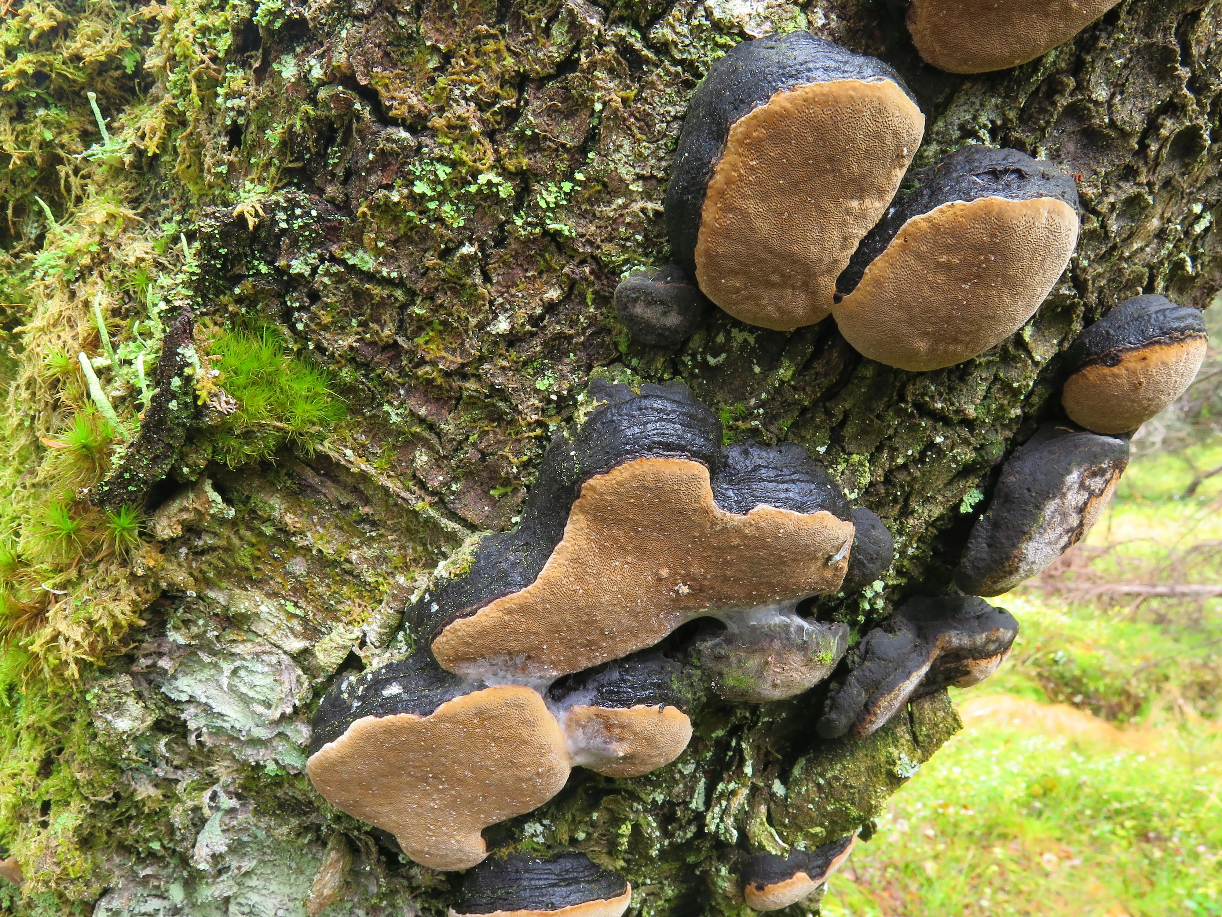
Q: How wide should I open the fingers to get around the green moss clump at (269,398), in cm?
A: 4.1
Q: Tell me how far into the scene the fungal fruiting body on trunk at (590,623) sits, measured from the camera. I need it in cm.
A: 24.8
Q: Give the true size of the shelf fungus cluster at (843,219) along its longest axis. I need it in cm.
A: 11.0
